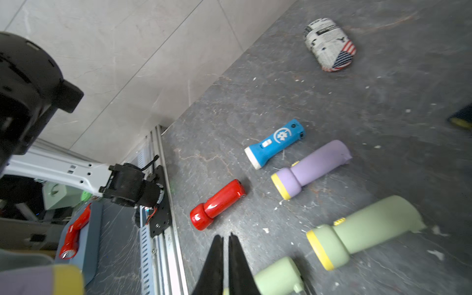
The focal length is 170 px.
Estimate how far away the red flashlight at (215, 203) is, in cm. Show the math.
True size: about 12.5 cm
Edge pixels: (192, 223), (241, 183)
Apparent size = sqrt((241 - 192)^2 + (223 - 183)^2) = 63 px
Distance = focal length * true size / apparent size = 170 * 12.5 / 63 = 33.7 cm
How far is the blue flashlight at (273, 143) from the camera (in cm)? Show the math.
True size: about 11.5 cm
Edge pixels: (249, 160), (301, 125)
Apparent size = sqrt((301 - 249)^2 + (160 - 125)^2) = 63 px
Distance = focal length * true size / apparent size = 170 * 11.5 / 63 = 31.0 cm
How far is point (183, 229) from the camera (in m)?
0.393
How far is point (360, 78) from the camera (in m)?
0.312
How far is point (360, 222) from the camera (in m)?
0.205
